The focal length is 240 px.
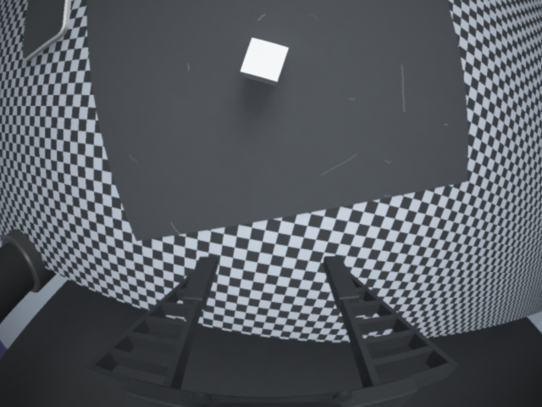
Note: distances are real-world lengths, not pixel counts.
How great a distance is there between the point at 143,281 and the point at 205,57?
20.1 centimetres

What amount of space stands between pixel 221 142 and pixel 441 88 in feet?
0.578

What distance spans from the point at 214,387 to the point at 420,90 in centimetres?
54.4

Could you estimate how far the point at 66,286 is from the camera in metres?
0.452

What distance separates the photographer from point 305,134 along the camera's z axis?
0.512 ft

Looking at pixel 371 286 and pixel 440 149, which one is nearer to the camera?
pixel 440 149

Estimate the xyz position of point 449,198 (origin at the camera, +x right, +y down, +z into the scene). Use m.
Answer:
(0.160, -0.004, 0.173)

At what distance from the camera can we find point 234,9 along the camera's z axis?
0.124 meters

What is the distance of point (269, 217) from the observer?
0.177m

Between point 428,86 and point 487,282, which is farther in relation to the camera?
point 487,282

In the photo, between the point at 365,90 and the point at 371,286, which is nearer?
the point at 365,90

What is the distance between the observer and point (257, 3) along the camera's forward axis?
0.123 meters

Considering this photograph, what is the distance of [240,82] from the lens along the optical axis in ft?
0.470

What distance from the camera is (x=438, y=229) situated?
7.24 inches

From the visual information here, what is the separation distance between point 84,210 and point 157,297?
0.363 feet

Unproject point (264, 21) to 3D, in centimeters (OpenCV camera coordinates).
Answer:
(-0.5, -12.1, 12.8)

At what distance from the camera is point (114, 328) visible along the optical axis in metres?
0.412
